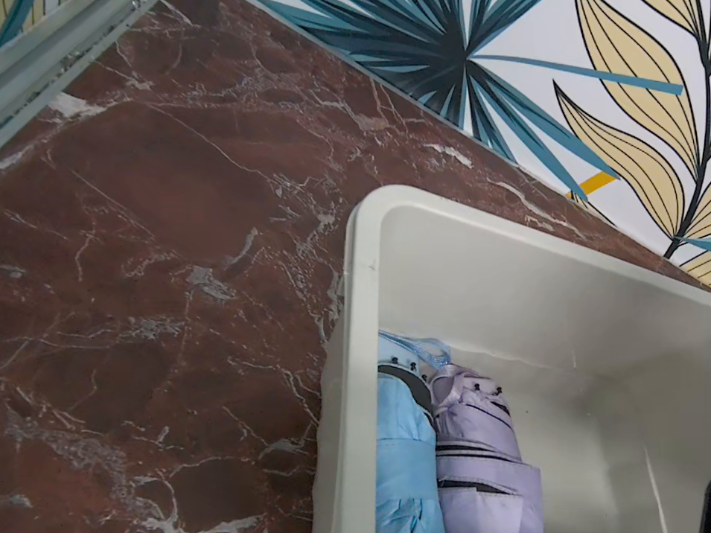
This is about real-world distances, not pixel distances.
### dist pixel <562, 88> to pixel <452, 117>?
0.125 m

### Pixel <562, 88> is how far from the camera?
0.528 m

### Range to pixel <407, 247>?
0.269 m

### How far from the camera would you say pixel <337, 24> is?
0.564 m

